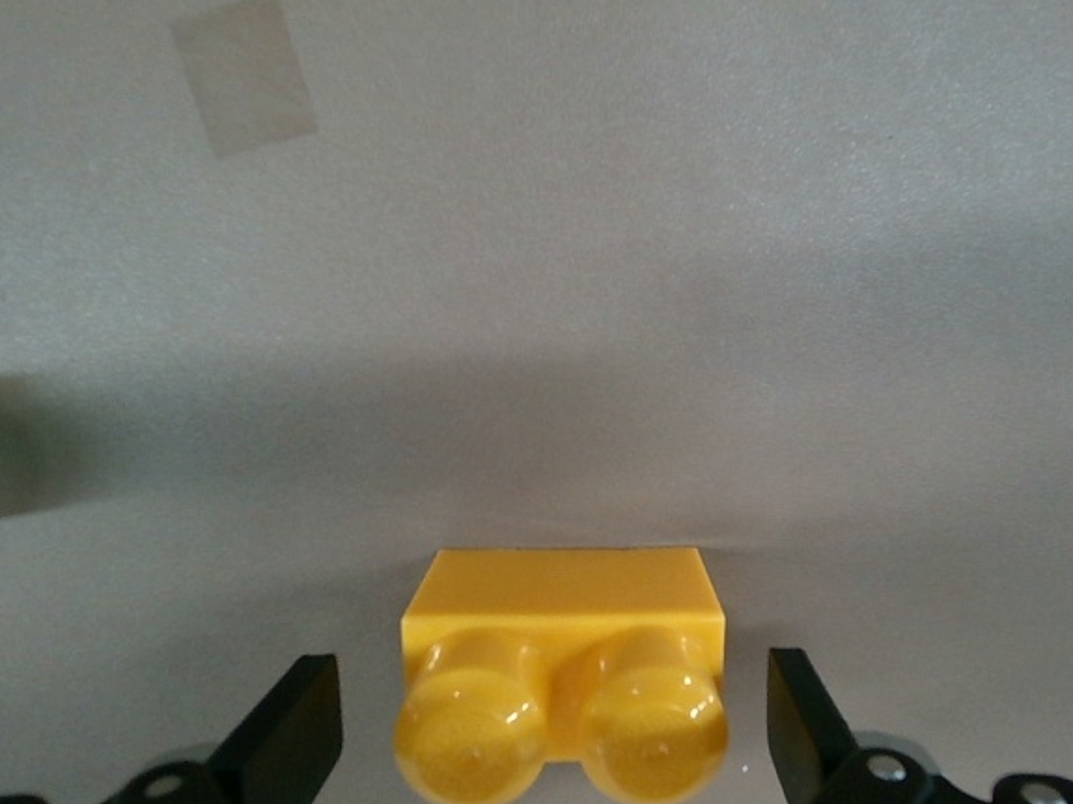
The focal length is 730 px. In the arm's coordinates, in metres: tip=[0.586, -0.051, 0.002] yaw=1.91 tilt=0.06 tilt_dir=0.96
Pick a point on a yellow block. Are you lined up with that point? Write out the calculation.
Yellow block: at (558, 674)
Spot straight below the gripper: (557, 665)
Offset right in the image ~ 0.001 m
Offset up in the image ~ 0.012 m
Image right, in the arm's axes = (cos(yaw), sin(yaw)) = (cos(1.91), sin(1.91)) = (-0.333, 0.943)
Image up, in the arm's axes = (-sin(yaw), cos(yaw)) = (-0.943, -0.333)
Move = offset right * image right + offset up * image up = 0.001 * (-0.333, 0.943) + 0.012 * (-0.943, -0.333) = (-0.012, -0.003) m
New position = tip + move = (0.586, -0.051) + (-0.012, -0.003) = (0.574, -0.054) m
Distance to move = sqrt((-0.012)**2 + (-0.003)**2) = 0.012 m
Lined up (within 0.02 m)? 0.012 < 0.02, so yes
